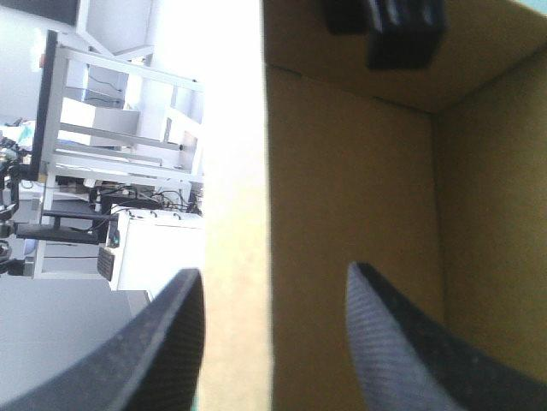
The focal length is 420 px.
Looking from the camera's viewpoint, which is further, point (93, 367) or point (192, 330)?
point (192, 330)

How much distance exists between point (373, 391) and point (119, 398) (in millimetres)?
58

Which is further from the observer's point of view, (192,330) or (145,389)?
(192,330)

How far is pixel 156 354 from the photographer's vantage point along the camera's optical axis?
0.254 ft

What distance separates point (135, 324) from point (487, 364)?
6.5 centimetres

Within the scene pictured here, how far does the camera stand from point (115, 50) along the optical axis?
4257mm

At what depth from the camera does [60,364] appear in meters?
3.45

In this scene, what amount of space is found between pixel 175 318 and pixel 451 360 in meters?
0.05

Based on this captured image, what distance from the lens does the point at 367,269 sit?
111mm

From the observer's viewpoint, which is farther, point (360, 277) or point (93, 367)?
point (360, 277)

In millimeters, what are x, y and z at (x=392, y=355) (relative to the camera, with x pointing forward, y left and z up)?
(81, -23, -32)

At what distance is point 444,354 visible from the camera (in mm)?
73

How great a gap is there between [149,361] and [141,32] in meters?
4.80

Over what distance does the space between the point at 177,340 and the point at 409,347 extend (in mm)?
48

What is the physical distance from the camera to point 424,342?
77 millimetres

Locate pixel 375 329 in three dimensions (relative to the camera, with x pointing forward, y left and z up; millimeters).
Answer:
(91, -22, -31)

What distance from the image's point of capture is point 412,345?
0.08 metres

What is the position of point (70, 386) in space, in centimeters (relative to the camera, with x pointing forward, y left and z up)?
(6.6, 3.1, -3.1)

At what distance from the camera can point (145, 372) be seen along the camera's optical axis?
0.07 m

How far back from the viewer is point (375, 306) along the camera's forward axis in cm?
9.2
